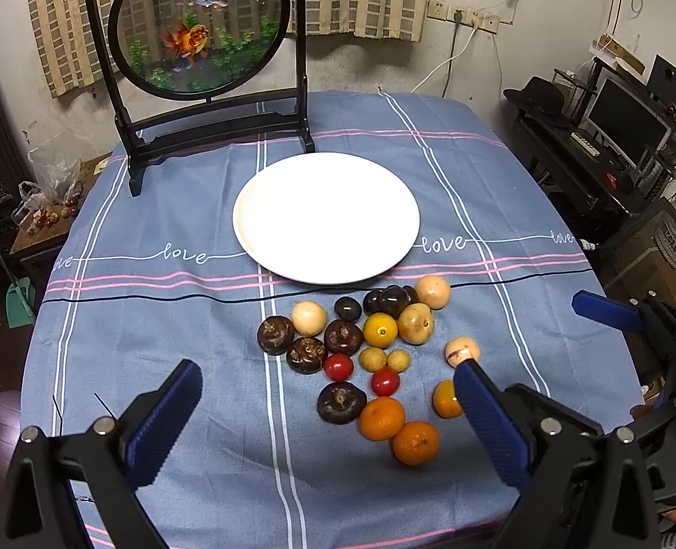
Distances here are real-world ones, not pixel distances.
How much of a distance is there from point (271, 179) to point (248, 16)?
0.287 metres

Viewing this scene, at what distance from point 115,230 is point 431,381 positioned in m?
0.519

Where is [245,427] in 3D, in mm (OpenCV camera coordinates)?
(-93, 156, 278)

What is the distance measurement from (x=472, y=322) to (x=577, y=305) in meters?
0.194

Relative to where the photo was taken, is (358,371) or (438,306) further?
(438,306)

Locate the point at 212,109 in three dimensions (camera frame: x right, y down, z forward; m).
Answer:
(-0.223, -0.297, 0.464)

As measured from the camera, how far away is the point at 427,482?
0.817 feet

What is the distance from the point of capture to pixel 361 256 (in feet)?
1.324

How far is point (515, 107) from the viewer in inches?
46.44

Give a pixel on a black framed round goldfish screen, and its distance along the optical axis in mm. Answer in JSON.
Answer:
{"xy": [199, 24], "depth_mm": 330}

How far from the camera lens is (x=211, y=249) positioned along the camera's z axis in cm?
40.8

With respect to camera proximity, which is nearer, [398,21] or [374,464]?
[374,464]

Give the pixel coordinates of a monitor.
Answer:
(626, 118)

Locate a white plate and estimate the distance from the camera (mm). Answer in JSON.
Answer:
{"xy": [247, 215], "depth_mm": 419}

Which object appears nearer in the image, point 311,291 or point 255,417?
point 255,417

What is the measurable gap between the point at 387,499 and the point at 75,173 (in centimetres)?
132.5

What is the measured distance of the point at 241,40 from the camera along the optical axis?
1.253ft

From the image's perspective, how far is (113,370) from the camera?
29.0cm

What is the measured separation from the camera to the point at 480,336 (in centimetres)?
34.9

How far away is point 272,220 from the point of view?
433 millimetres
